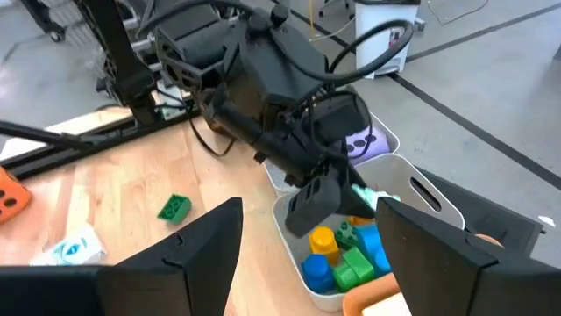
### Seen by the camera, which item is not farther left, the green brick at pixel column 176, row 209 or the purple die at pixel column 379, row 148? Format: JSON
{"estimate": "the purple die"}

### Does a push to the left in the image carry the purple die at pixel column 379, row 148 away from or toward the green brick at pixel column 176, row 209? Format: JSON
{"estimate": "toward"}

